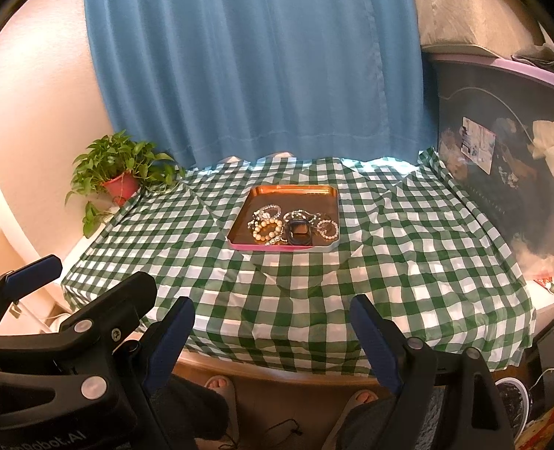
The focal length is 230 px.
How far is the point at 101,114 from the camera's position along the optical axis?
27.77 inches

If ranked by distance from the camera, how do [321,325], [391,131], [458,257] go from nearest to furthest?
[321,325]
[458,257]
[391,131]

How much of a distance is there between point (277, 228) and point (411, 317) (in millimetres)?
339

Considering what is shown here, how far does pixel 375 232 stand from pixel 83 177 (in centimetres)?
94.1

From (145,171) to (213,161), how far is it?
28.1 cm

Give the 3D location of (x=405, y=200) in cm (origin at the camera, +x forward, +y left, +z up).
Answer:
(55.3, -35.5, 7.0)

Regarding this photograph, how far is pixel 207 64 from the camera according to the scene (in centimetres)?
63.7

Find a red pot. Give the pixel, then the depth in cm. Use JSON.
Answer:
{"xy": [121, 183], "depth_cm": 68.1}

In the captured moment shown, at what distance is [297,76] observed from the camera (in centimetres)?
59.0

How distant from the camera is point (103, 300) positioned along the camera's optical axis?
0.063 m

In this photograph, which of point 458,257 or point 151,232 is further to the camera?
point 151,232

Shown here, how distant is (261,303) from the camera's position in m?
0.378

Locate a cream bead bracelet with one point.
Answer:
[267, 229]

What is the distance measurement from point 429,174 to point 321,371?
2.304ft

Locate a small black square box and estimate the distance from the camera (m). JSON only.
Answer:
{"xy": [298, 234], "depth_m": 0.485}

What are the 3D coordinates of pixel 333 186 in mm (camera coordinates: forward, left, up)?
(651, -167, 116)

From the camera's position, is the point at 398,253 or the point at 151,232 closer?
the point at 398,253

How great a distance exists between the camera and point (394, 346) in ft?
0.232

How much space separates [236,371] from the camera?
673 millimetres

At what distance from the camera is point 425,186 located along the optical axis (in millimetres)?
596
